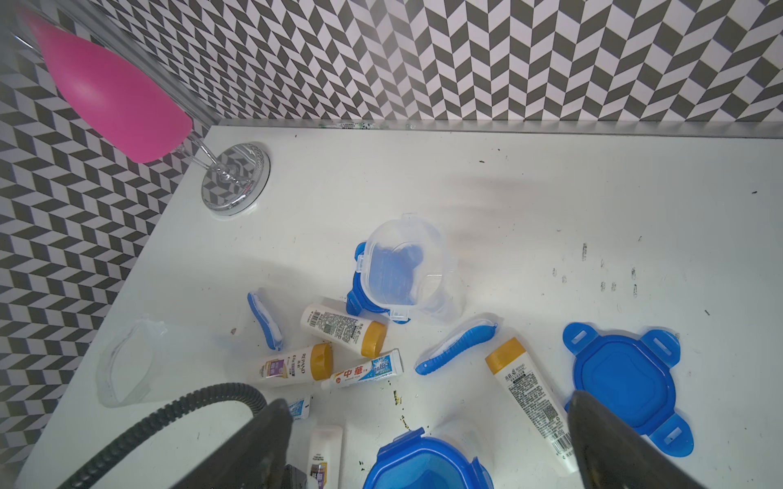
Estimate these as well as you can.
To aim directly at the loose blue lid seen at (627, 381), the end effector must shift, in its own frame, down.
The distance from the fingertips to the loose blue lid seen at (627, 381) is 11 in.
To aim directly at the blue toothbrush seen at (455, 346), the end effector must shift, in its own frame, down.
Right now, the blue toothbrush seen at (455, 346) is 9 in from the gripper tips.
